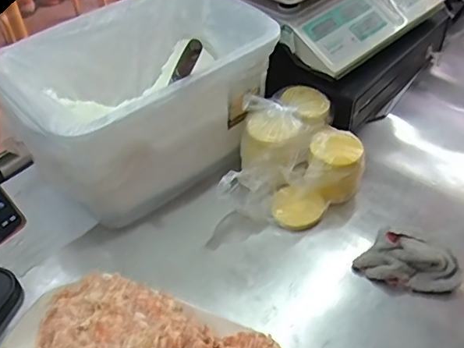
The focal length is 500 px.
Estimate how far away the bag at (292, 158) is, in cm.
72.1
